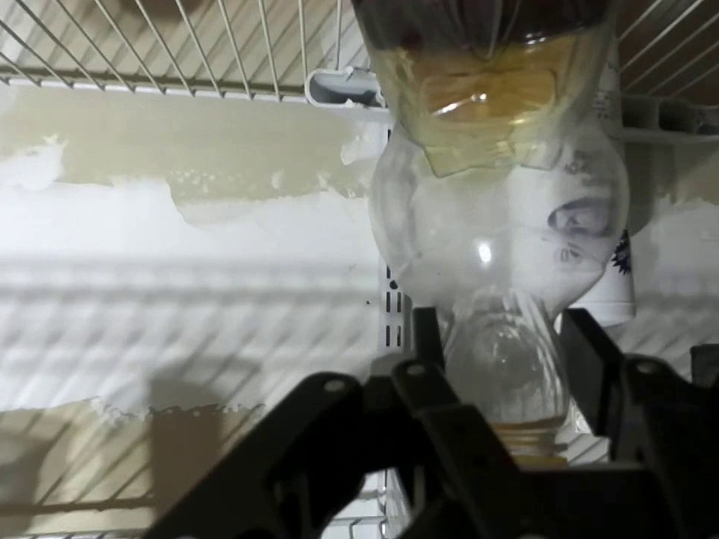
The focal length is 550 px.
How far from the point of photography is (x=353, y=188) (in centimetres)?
53.8

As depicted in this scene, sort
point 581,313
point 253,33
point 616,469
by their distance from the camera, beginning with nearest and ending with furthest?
point 616,469
point 581,313
point 253,33

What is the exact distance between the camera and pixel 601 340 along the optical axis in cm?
13.8

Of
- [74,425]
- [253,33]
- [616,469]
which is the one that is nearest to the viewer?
[616,469]

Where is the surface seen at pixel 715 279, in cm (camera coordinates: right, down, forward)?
(37.7, 1.1, 55.4)

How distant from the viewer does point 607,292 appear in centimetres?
33.2

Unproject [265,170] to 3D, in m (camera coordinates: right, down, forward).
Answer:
(-0.089, -0.095, 0.534)

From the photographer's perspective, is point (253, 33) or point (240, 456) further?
point (253, 33)

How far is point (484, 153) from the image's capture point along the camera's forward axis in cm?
16.8

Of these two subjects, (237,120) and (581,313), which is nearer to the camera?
(581,313)

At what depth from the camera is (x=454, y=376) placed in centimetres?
15.8

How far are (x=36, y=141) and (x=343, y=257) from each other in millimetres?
294

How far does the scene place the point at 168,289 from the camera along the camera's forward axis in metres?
0.515

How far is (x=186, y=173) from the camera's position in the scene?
1.734 feet

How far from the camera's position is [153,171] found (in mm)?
527

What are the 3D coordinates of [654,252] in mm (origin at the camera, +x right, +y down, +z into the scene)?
(309, -18, 553)

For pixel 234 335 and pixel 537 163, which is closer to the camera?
pixel 537 163

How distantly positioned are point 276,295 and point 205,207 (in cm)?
10.5

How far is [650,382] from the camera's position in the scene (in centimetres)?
11.4

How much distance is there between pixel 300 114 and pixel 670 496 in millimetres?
513

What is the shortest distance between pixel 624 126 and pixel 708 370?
27.0cm

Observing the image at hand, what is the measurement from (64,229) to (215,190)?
5.28 inches

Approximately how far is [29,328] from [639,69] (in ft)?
2.106
